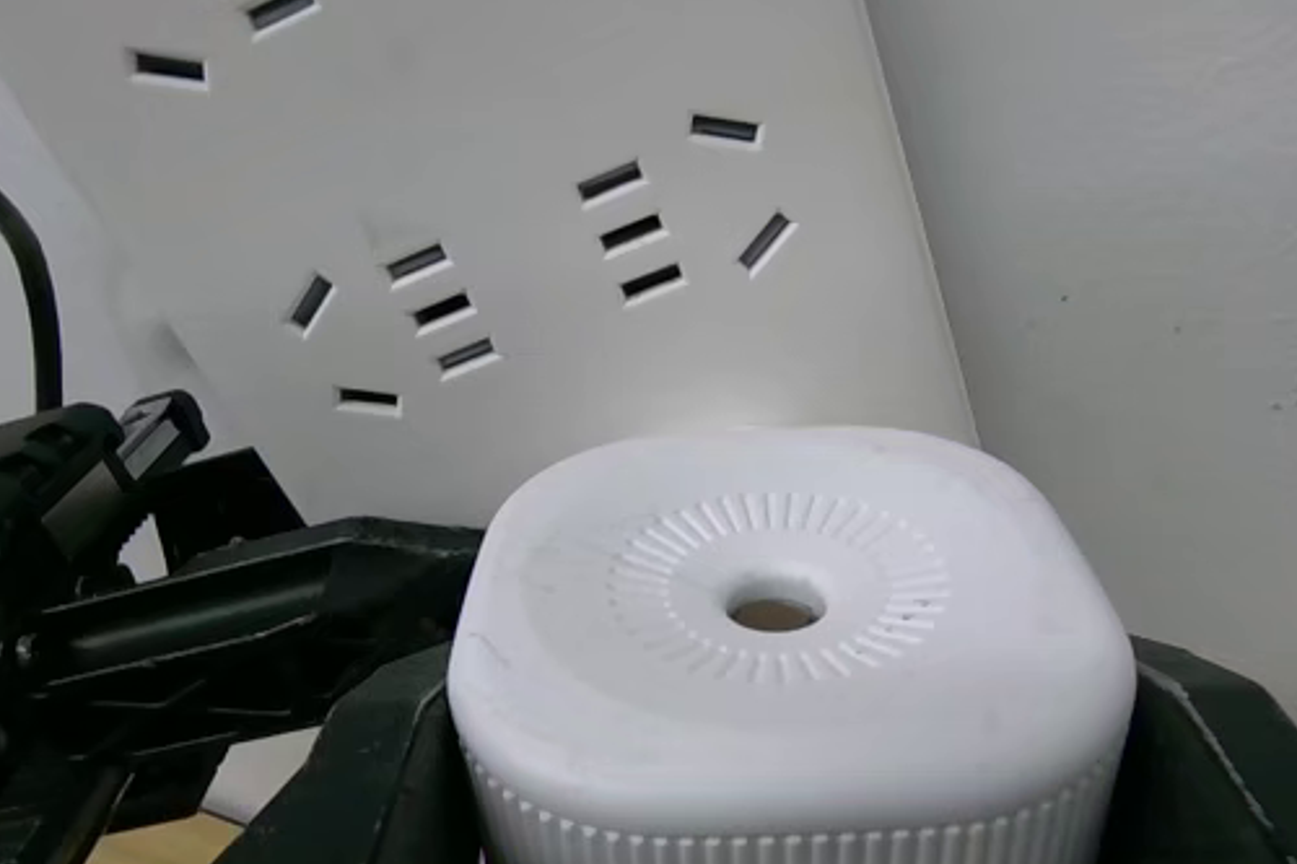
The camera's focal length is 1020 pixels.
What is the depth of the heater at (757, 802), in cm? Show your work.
True size ~ 4.8 cm
Edges: (477, 806), (1107, 798)
Size in pixels = sqrt((1107 - 477)**2 + (806 - 798)**2) = 630 px
Depth = focal length * true size / size in pixels = 1020 * 4.8 / 630 = 7.8 cm
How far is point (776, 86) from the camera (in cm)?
10.1
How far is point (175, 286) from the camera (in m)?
0.119
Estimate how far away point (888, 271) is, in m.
0.114
